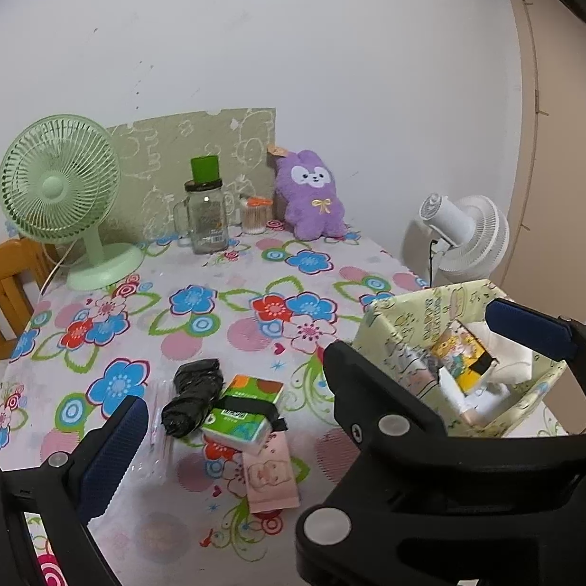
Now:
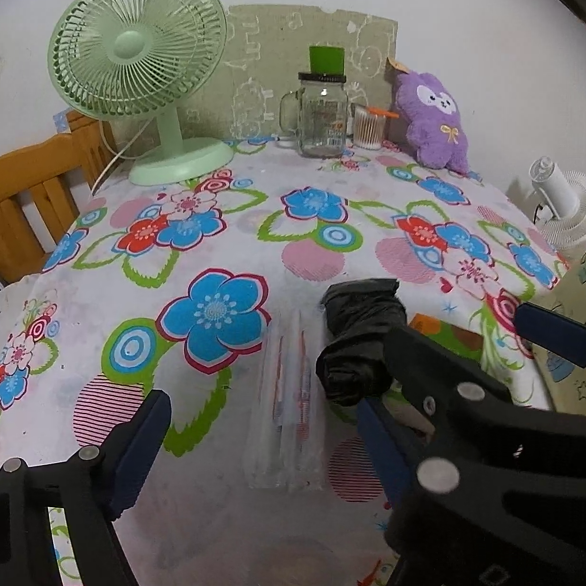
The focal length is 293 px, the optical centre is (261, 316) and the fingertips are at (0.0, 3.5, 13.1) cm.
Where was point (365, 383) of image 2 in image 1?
[180, 425]
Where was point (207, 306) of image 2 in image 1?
[114, 383]
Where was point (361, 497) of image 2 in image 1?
[198, 488]
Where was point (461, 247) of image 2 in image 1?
[306, 313]
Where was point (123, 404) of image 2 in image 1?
[67, 443]
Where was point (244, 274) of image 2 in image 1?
[137, 360]
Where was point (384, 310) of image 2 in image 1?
[202, 381]
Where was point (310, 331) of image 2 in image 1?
[167, 394]
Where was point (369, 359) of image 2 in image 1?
[181, 412]
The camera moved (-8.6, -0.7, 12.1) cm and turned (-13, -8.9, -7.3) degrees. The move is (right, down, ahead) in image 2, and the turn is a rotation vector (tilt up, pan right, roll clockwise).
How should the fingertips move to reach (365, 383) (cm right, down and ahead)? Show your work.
Match in image 1: (180, 425)
Lens distortion: too large to triangulate
Estimated depth ≈ 12.4 cm
Right of the camera ≈ 4.7 cm
Down from the camera ≈ 3.0 cm
From the fingertips = (right, down, depth) − fingertips = (4.7, 3.0, 12.4) − (0.0, 3.5, 13.1) = (4.7, -0.5, -0.7) cm
Between the fingers? maybe
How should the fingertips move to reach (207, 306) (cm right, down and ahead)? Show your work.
Match in image 1: (114, 383)
Lens distortion: too large to triangulate
Estimated depth ≈ 21.5 cm
Right of the camera = (x − centre x) × depth / focal length = (207 − 261) × 21.5 / 293 = -4.0 cm
Down from the camera = (y − centre y) × depth / focal length = (306 − 316) × 21.5 / 293 = -0.7 cm
From the fingertips = (right, down, depth) − fingertips = (-4.0, -0.7, 21.5) − (0.0, 3.5, 13.1) = (-4.0, -4.2, 8.4) cm
Between the fingers? no
